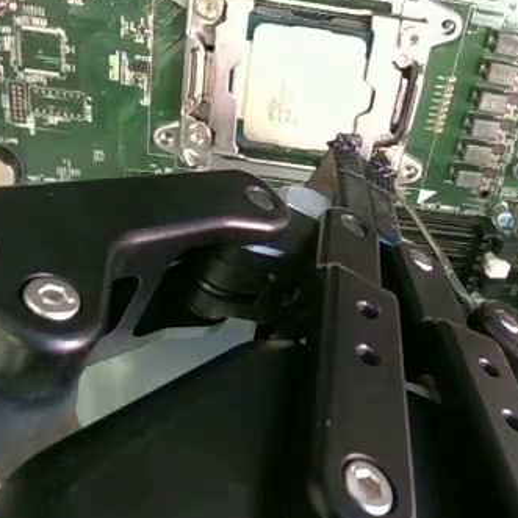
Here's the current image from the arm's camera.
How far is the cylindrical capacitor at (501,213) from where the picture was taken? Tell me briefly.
Roughly 0.243 m.
